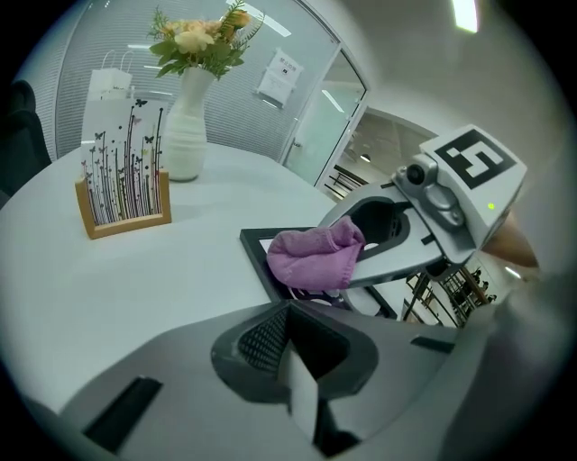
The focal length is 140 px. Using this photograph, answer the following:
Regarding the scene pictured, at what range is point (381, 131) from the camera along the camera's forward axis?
311.2cm

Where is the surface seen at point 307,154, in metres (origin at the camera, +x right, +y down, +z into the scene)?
(0.324, -1.232, 2.000)

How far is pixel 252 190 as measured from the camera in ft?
0.99

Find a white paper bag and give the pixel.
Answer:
[113,86]

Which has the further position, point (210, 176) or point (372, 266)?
point (210, 176)

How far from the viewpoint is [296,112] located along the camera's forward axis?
111.6cm

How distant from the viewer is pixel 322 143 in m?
1.83

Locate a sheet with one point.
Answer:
(279, 76)

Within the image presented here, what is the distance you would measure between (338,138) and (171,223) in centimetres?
225.4

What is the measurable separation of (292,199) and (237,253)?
24.8 centimetres

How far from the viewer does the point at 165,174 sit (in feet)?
0.35

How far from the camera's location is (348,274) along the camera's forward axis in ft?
0.29

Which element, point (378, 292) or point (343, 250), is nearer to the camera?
point (343, 250)

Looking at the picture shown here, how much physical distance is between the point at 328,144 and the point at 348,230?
2.21 meters

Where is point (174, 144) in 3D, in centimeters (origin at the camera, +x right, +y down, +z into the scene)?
(-18.0, -13.8, 15.7)

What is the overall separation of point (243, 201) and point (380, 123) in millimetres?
5131

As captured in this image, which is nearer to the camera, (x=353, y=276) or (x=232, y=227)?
(x=353, y=276)

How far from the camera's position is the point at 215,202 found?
20.4 centimetres

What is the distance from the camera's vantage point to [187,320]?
74 mm
